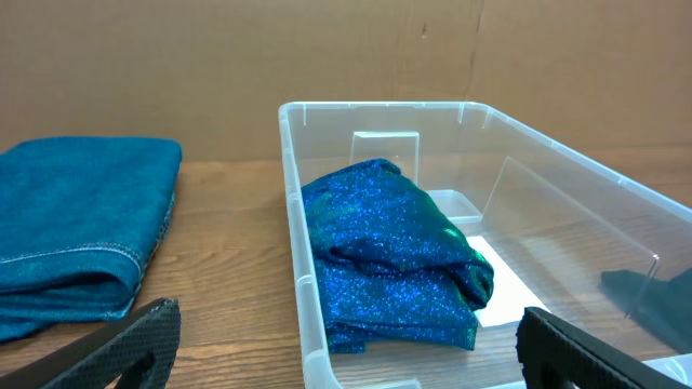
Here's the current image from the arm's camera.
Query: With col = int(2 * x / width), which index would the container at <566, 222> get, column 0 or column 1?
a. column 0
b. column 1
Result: b.
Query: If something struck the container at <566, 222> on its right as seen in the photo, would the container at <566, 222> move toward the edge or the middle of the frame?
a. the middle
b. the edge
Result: a.
